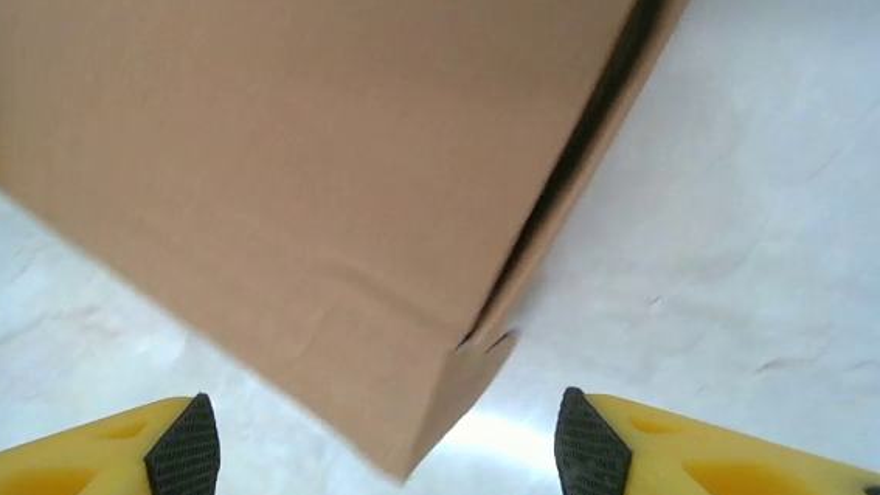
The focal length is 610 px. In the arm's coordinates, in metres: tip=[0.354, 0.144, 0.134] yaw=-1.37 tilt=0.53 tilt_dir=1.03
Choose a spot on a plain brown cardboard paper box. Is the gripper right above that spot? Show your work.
Plain brown cardboard paper box: at (287, 64)
Spot straight below the gripper: (488, 310)
Offset right in the image ≈ -0.057 m
Offset up in the image ≈ 0.064 m
Image right, in the arm's axes = (cos(yaw), sin(yaw)) = (cos(-1.37), sin(-1.37)) = (0.199, -0.980)
Image up, in the arm's axes = (-sin(yaw), cos(yaw)) = (0.980, 0.199)
Move = offset right · image right + offset up · image up = -0.057 · (0.199, -0.980) + 0.064 · (0.980, 0.199) = (0.051, 0.069) m
Target = tip + move = (0.354, 0.144) + (0.051, 0.069) = (0.405, 0.213) m
Distance to move = √(0.051² + 0.069²) = 0.086 m
Lined up (within 0.02 m)? 0.086 ≥ 0.02, so no
